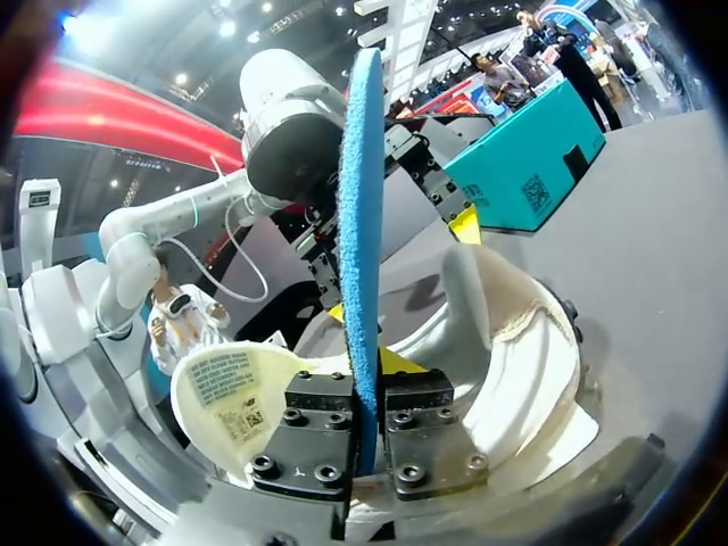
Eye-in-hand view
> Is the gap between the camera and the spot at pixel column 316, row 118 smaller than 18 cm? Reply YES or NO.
YES
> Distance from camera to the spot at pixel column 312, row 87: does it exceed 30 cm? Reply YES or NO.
NO
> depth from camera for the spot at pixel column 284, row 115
about 11.1 cm
